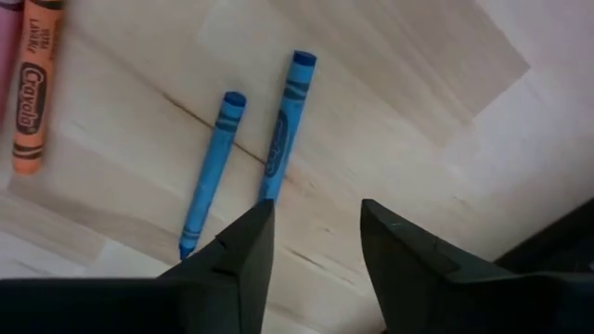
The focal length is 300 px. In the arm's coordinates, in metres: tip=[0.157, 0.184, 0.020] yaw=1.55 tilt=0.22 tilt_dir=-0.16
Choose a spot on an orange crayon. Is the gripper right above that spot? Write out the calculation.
Orange crayon: at (42, 40)
Where the gripper would land: (321, 175)
Offset right in the image ≈ -0.094 m
Offset up in the image ≈ 0.055 m
Image right, in the arm's axes = (cos(yaw), sin(yaw)) = (cos(1.55), sin(1.55)) = (0.021, 1.000)
Image up, in the arm's axes = (-sin(yaw), cos(yaw)) = (-1.000, 0.021)
Move = offset right × image right + offset up × image up = -0.094 × (0.021, 1.000) + 0.055 × (-1.000, 0.021) = (-0.057, -0.093) m
New position = tip + move = (0.157, 0.184) + (-0.057, -0.093) = (0.100, 0.091) m
Distance to move = √((-0.057)² + (-0.093)²) = 0.109 m
Lined up (within 0.02 m)? 0.109 ≥ 0.02, so no
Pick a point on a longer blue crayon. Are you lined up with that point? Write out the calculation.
Longer blue crayon: at (234, 101)
Where the gripper would land: (321, 175)
Offset right in the image ≈ -0.034 m
Offset up in the image ≈ 0.033 m
Image right, in the arm's axes = (cos(yaw), sin(yaw)) = (cos(1.55), sin(1.55)) = (0.021, 1.000)
Image up, in the arm's axes = (-sin(yaw), cos(yaw)) = (-1.000, 0.021)
Move = offset right × image right + offset up × image up = -0.034 × (0.021, 1.000) + 0.033 × (-1.000, 0.021) = (-0.034, -0.033) m
New position = tip + move = (0.157, 0.184) + (-0.034, -0.033) = (0.123, 0.151) m
Distance to move = √((-0.034)² + (-0.033)²) = 0.047 m
Lined up (within 0.02 m)? 0.047 ≥ 0.02, so no
